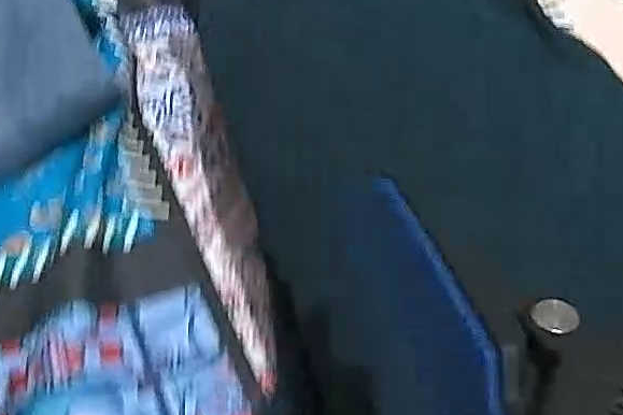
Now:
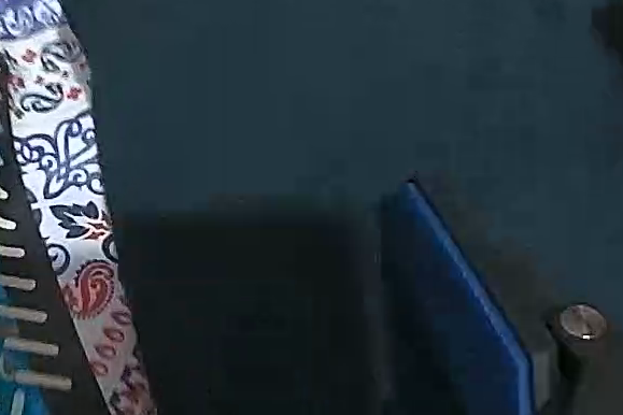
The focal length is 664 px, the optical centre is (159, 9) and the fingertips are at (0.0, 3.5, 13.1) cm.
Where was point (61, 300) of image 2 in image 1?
[165, 170]
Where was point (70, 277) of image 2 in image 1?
[170, 159]
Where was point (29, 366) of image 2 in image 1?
[143, 203]
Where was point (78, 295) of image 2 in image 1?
[175, 168]
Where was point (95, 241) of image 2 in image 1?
[187, 143]
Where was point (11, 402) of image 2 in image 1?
[129, 222]
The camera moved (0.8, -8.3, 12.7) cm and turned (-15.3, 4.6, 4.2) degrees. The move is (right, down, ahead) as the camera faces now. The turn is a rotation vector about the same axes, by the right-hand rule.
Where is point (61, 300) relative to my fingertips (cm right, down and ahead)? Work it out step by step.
Same point in image 1: (165, 170)
Lens distortion: significant, but it mostly cancels in the depth
With the camera's turn undone = (165, 170) rotated by (15.3, -4.6, -4.2) degrees = (117, -9)
Parallax in y = -9 - 300 = -309 px
Pixels from centre = -9 - 9 = -18 px
Depth = (focal length × move down - pixels from centre × move ahead) / parallax = (664 × (-8.3) - (-18) × 12.7) / (-309) = (-5511.2 - (-228.6)) / (-309) = -5282.6 / (-309) = 17.1 cm
Right of the camera ≈ -2.7 cm
Down from the camera ≈ 8.1 cm
From the fingertips = (right, down, depth) - fingertips = (-2.7, 8.1, 17.1) - (0.0, 3.5, 13.1) = (-2.7, 4.6, 4.0) cm
Between the fingers? no
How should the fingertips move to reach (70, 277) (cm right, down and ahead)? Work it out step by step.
Same point in image 1: (170, 159)
Lens distortion: significant, but it mostly cancels in the depth
With the camera's turn undone = (170, 159) rotated by (15.3, -4.6, -4.2) degrees = (121, -20)
Parallax in y = -20 - 277 = -297 px
Pixels from centre = -20 - 9 = -29 px
Depth = (focal length × move down - pixels from centre × move ahead) / parallax = (664 × (-8.3) - (-29) × 12.7) / (-297) = (-5511.2 - (-368.3)) / (-297) = -5142.9 / (-297) = 17.3 cm
Right of the camera ≈ -2.5 cm
Down from the camera ≈ 7.5 cm
From the fingertips = (right, down, depth) - fingertips = (-2.5, 7.5, 17.3) - (0.0, 3.5, 13.1) = (-2.5, 4.0, 4.2) cm
Between the fingers? no
